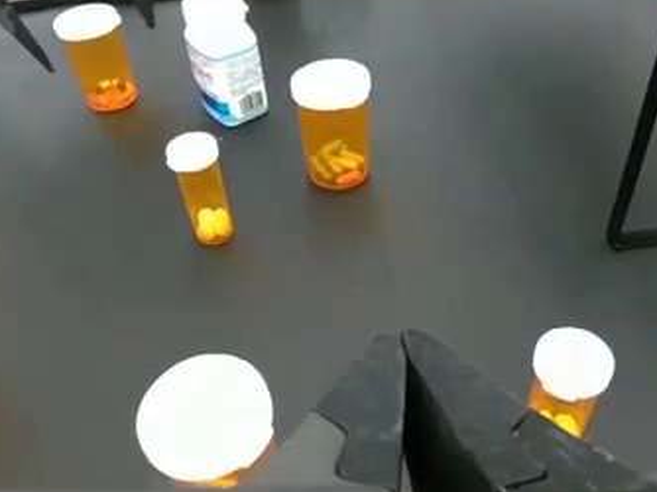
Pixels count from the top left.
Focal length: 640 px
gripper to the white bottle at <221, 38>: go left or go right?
Left
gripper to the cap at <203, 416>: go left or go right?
Left
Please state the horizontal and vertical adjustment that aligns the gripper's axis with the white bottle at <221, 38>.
8.6 centimeters to the left, then 3.6 centimeters up
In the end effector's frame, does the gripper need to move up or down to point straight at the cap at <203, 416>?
Down
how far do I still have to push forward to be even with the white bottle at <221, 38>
33.9 centimeters
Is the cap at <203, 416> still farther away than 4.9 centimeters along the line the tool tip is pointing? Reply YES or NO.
YES
